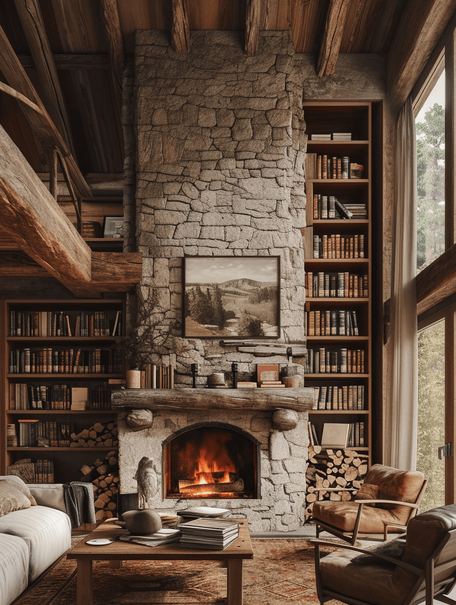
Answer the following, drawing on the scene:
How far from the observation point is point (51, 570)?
181 inches

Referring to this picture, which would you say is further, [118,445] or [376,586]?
[118,445]

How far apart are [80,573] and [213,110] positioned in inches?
179

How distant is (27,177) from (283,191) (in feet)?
10.6

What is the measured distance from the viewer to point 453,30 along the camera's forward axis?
5080mm

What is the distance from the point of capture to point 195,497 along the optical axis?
5931mm

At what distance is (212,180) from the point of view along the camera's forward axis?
20.8ft

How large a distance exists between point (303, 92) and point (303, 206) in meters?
1.24

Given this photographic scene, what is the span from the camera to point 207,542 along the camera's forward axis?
145 inches

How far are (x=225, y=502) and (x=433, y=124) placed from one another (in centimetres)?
390

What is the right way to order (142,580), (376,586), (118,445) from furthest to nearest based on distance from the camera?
(118,445) → (142,580) → (376,586)

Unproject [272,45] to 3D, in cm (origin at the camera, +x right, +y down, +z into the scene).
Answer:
(45, -262, 649)

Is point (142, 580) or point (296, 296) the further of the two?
point (296, 296)

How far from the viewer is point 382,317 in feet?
21.2

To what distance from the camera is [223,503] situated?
591 centimetres

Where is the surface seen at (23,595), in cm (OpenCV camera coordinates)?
(-131, 189, 399)

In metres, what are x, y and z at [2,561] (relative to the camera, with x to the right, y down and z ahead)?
(-1.32, 1.52, 3.64)

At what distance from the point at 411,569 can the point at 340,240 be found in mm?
4197

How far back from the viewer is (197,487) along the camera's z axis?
6166 millimetres

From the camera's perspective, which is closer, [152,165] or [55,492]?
[55,492]

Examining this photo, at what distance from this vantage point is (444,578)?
3.22 metres

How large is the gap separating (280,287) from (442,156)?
6.23ft

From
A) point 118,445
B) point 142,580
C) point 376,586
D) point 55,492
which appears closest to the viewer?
point 376,586
